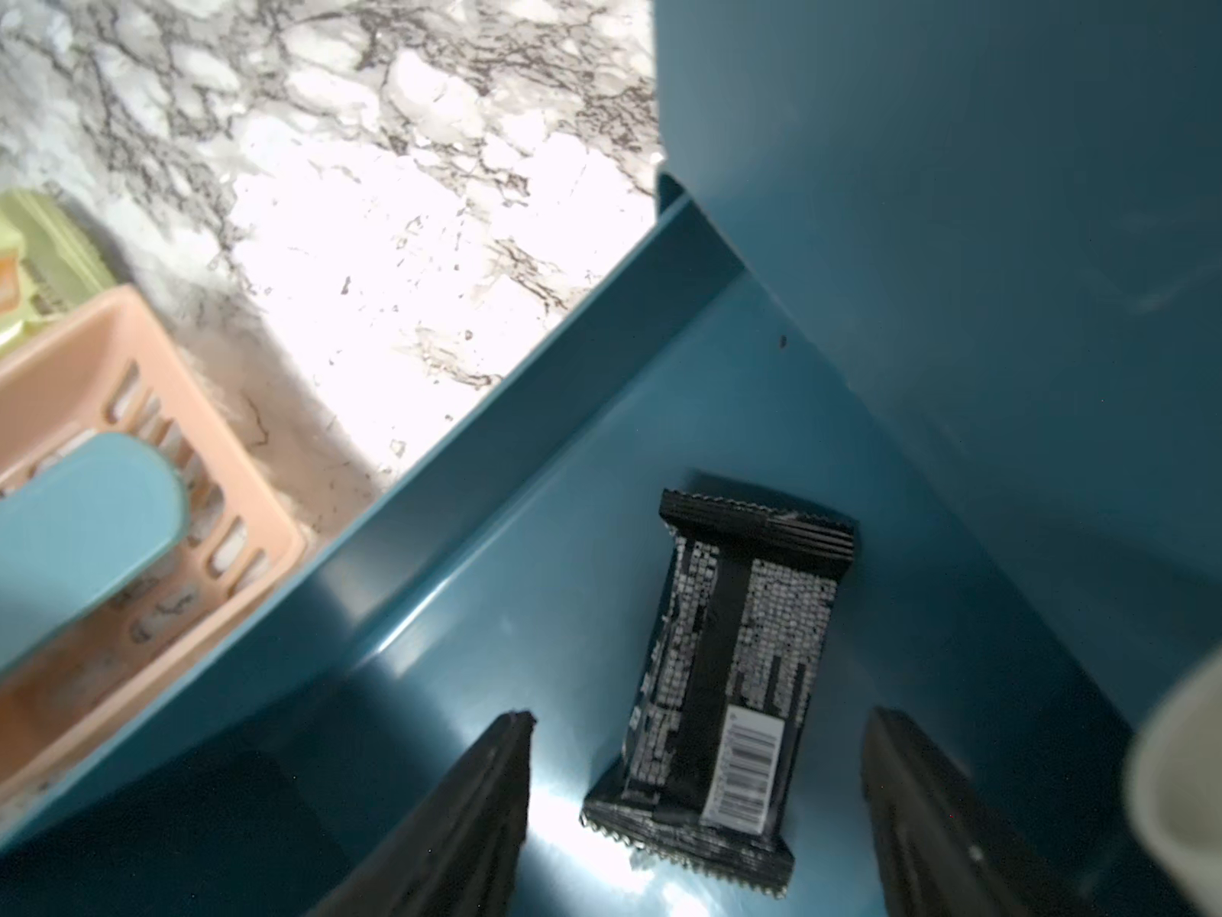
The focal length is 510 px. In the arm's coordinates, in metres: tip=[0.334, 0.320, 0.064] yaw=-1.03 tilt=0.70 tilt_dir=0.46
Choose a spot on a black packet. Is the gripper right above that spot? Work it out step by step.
Black packet: pixel (690, 794)
Spot straight below the gripper: (681, 708)
Error right in the image ≈ 0.003 m
Error up in the image ≈ -0.018 m
Image right, in the arm's axes = (cos(yaw), sin(yaw)) = (cos(-1.03), sin(-1.03)) = (0.515, -0.857)
Image up, in the arm's axes = (-sin(yaw), cos(yaw)) = (0.857, 0.515)
Move = error right · image right + error up · image up = 0.003 · (0.515, -0.857) + (-0.018) · (0.857, 0.515) = (-0.014, -0.012) m
Target = tip + move = (0.334, 0.320) + (-0.014, -0.012) = (0.320, 0.308) m
Distance to move = √((-0.014)² + (-0.012)²) = 0.018 m
Lined up (within 0.02 m)? 0.018 < 0.02, so yes
